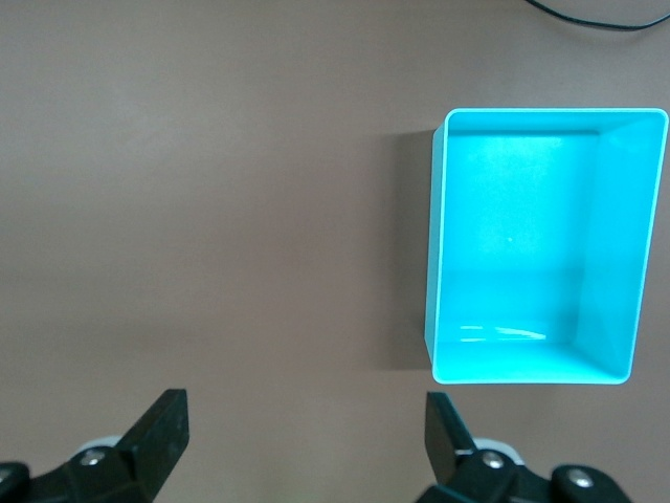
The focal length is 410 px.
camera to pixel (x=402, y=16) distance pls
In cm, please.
50.8 cm.
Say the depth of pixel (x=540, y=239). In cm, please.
55.8 cm.
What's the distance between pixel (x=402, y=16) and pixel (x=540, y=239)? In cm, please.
34.8 cm.
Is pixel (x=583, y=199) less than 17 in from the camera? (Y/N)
N.
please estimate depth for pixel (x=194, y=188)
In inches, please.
21.7 in.
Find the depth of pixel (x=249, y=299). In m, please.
0.580 m.
